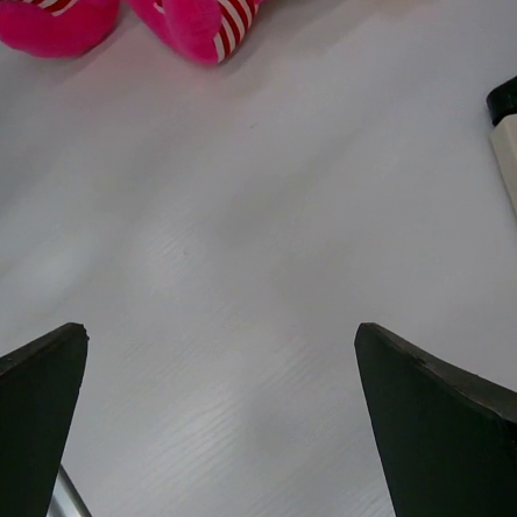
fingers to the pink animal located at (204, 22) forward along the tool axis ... 26.4 cm
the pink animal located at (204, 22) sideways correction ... 1.5 cm to the left
